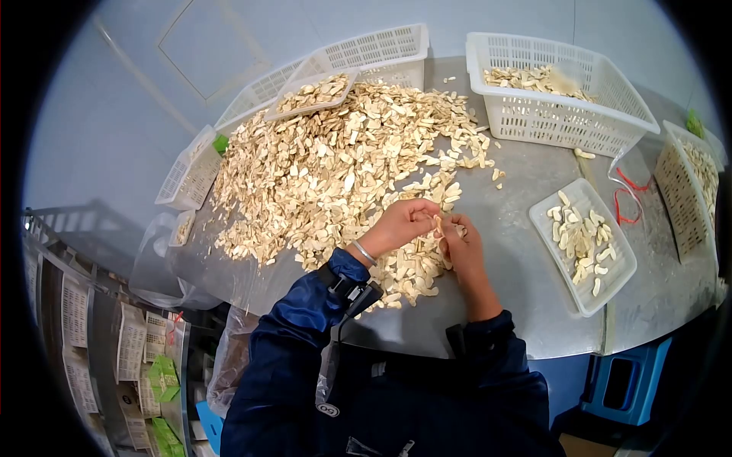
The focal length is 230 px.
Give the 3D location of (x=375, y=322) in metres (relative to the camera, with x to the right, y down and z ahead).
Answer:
(-0.006, 0.201, 0.457)

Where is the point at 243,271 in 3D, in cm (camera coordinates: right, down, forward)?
(-44.2, 14.8, 65.9)

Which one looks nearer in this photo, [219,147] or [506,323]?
[506,323]

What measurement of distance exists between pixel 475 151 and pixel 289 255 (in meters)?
0.571

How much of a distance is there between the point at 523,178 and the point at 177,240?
1.600 metres

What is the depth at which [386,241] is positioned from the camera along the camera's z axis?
0.352 m

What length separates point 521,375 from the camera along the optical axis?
26.7 cm

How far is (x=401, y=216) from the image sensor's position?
36.6 cm

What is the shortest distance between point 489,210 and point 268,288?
23.67 inches

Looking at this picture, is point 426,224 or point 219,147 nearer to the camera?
point 426,224

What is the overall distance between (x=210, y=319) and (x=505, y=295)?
2.350 meters

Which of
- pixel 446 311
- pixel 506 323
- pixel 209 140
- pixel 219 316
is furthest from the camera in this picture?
pixel 219 316

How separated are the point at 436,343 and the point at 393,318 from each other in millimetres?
103

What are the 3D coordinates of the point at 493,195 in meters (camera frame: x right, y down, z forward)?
(0.266, -0.071, 0.490)

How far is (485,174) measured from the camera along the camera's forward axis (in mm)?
520

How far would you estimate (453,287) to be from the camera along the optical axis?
448 mm

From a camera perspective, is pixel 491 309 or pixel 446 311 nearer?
pixel 491 309

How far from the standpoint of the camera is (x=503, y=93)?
0.379 m

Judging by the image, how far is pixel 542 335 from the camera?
0.334m

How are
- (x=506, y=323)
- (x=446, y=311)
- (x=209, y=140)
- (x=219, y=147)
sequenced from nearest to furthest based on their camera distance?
(x=506, y=323) → (x=446, y=311) → (x=209, y=140) → (x=219, y=147)

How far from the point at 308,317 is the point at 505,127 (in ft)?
1.980

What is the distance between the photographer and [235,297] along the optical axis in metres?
0.624

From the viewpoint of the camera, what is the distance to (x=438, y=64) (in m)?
0.836
